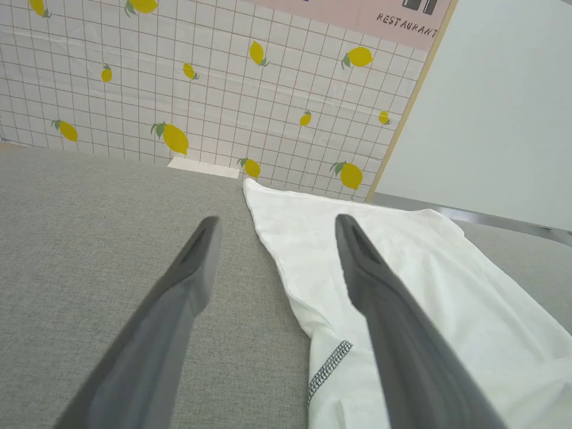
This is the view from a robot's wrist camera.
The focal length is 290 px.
Q1. What is the depth value of the plain white board near [531, 106]? Roughly is fine. Don't guess: give unknown if it isn't shown.
A1. around 106 centimeters

Q2. What depth does the camera see the spot at [432, 219] at? Roughly is fine.
A2. around 47 centimeters

Q3. distance from camera to the spot at [397, 20]? Roughly is fine.
A3. around 76 centimeters

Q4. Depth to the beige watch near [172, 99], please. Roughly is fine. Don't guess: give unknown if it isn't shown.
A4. unknown

Q5. Point to the garment, then give the depth in cm. Don't guess: give unknown if it isn't shown.
A5. [472, 309], 32 centimeters

